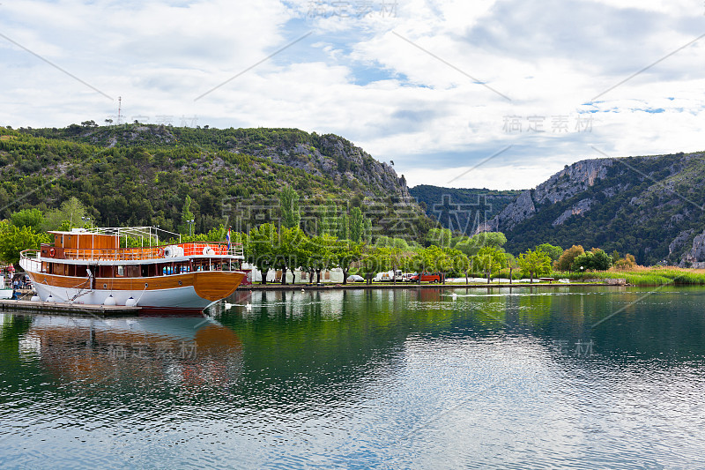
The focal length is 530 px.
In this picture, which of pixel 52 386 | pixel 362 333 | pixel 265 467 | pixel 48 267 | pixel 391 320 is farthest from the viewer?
pixel 48 267

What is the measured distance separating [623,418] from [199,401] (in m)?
21.3

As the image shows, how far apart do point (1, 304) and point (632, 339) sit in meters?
72.1

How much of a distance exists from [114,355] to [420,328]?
2772 cm

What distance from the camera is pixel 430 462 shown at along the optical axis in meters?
20.7

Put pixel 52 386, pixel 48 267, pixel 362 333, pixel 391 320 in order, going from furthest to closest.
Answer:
pixel 48 267 > pixel 391 320 > pixel 362 333 > pixel 52 386

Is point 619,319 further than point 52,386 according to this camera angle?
Yes

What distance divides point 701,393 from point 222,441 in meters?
26.4

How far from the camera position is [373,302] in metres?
78.1

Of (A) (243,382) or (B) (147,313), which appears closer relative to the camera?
(A) (243,382)

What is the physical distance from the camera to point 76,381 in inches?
1245

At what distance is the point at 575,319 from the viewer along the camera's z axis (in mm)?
60156

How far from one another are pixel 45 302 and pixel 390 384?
5222 centimetres

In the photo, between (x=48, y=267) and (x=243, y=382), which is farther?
(x=48, y=267)

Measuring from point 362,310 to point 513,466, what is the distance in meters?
46.5

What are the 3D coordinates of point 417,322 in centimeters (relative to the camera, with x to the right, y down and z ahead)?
(691, 931, 5659)

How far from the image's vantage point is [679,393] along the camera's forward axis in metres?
29.9

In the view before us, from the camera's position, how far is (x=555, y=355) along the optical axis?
40.3 m

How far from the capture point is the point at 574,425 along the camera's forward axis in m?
24.8

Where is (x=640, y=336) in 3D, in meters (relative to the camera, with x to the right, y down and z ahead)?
(26.45, 9.32, 48.75)

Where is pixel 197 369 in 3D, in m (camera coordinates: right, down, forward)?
(-10.14, 8.79, 34.78)

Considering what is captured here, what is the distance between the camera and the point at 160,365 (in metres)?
35.7

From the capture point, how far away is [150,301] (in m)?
62.2
